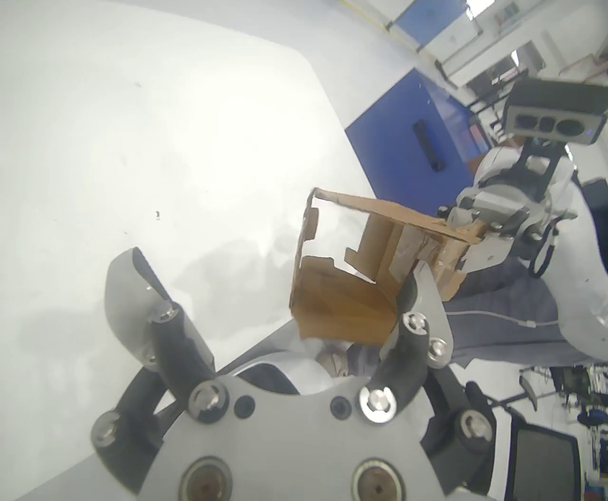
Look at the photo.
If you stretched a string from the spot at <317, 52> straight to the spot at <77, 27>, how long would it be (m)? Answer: 2.505
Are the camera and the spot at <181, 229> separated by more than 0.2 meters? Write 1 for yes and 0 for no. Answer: 1
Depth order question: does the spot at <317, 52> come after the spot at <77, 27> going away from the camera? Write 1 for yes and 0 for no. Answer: 1
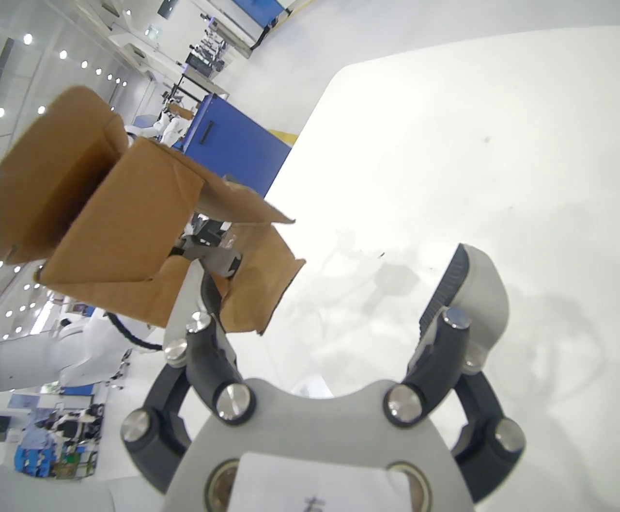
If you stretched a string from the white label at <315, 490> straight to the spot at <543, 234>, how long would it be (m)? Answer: 0.301
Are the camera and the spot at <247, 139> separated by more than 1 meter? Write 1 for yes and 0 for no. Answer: 1
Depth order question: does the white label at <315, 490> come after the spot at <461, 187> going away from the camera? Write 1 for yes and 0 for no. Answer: 0
